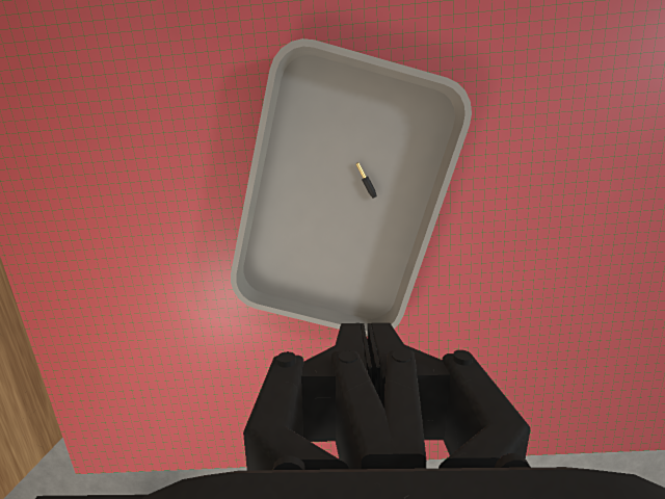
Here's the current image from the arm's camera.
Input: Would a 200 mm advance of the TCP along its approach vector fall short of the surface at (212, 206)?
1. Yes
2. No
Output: 1
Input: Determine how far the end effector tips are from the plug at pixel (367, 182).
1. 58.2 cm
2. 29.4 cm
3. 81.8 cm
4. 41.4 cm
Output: 2
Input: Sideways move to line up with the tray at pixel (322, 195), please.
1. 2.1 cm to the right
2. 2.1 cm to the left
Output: 2
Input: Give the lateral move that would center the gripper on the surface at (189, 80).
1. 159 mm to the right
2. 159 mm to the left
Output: 2
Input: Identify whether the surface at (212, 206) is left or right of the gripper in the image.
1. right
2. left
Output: 2
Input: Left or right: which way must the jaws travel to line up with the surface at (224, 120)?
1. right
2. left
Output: 2
